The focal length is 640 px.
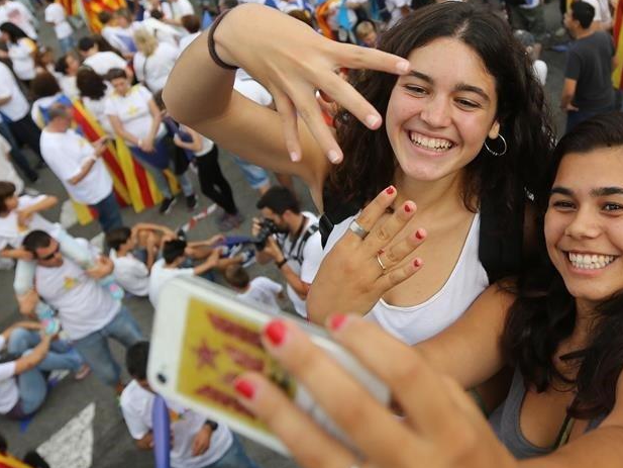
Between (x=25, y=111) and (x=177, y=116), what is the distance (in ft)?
21.2

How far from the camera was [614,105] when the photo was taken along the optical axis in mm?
5744

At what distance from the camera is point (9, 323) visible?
619 cm

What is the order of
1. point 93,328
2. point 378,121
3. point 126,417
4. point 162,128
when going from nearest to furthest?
point 378,121
point 126,417
point 93,328
point 162,128

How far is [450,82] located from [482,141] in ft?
0.56

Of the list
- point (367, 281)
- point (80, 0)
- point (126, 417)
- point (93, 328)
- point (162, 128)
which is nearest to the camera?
point (367, 281)

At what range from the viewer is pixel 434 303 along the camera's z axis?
174 cm

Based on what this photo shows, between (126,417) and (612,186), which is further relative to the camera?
(126,417)

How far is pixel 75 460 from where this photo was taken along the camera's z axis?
4.67 meters

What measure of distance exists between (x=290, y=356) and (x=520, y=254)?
1262mm

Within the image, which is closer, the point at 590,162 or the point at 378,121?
the point at 378,121

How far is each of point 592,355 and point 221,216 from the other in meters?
5.46

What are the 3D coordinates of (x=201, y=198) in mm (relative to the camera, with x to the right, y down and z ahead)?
(-1232, -399, 7033)

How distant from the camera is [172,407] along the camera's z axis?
3393 millimetres

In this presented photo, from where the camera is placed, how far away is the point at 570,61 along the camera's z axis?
16.9 ft

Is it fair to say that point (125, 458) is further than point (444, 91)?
Yes

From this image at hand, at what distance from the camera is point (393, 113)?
1595 millimetres

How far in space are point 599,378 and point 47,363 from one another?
438 centimetres

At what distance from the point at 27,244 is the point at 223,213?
283 centimetres

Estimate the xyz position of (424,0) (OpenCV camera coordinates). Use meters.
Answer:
(1.27, -2.65, 7.16)

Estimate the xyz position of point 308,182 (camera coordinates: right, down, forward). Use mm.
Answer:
(-12, -166, 2029)

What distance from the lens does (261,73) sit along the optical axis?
134 centimetres

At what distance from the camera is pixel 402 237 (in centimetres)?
145
